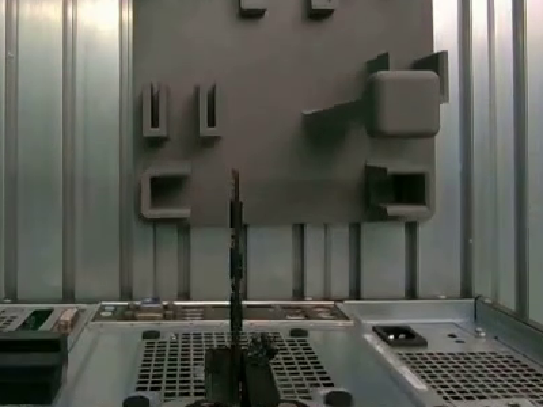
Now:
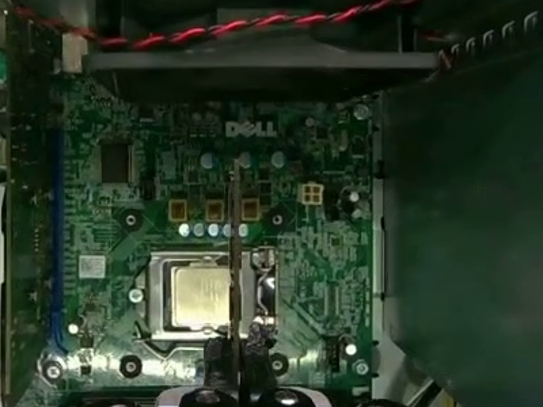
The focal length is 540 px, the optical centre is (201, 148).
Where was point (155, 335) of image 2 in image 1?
out of view
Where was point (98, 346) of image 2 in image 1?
out of view
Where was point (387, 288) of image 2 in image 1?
out of view
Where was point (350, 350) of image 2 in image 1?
out of view
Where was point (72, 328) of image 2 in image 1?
out of view
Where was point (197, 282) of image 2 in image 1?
out of view
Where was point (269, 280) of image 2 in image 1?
out of view
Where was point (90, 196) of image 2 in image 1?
out of view
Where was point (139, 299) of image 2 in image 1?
out of view
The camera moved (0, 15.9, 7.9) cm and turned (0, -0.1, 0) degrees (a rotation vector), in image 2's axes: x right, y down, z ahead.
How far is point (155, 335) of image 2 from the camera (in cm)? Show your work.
Match in image 1: out of view, so can't triangulate
Estimated depth ≈ 27.0 cm
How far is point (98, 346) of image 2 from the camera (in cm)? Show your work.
Match in image 1: out of view, so can't triangulate
Estimated depth ≈ 27.4 cm
